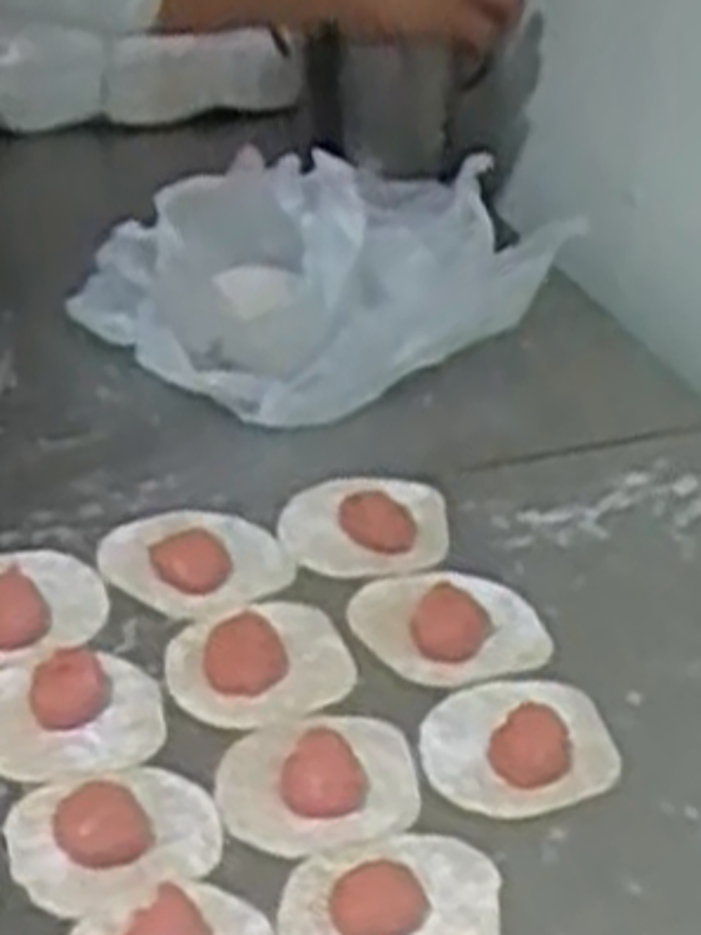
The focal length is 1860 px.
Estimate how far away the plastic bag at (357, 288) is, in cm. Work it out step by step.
Edge pixels: (68, 312), (583, 226)
Physical span ≈ 30.1 cm
Span in pixels = √((583 − 68)² + (312 − 226)²) = 522 px
Depth = focal length × physical span / span in pixels = 1860 × 30.1 / 522 = 107.3 cm
